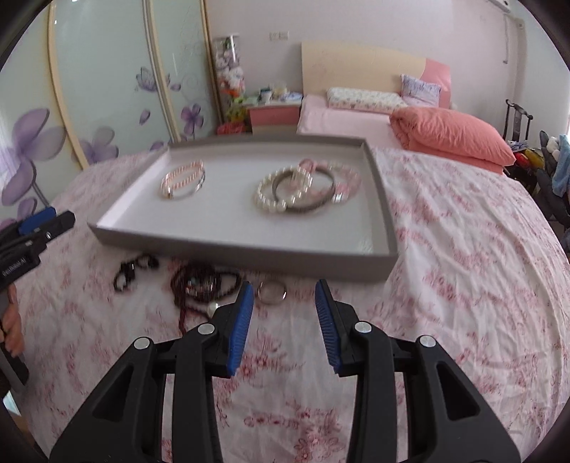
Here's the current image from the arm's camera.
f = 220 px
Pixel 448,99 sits 55.2 inches from the camera.
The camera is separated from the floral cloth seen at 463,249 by 6.6 inches.
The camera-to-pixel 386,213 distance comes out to 6.8 inches.
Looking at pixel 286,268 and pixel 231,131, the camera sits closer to pixel 286,268.
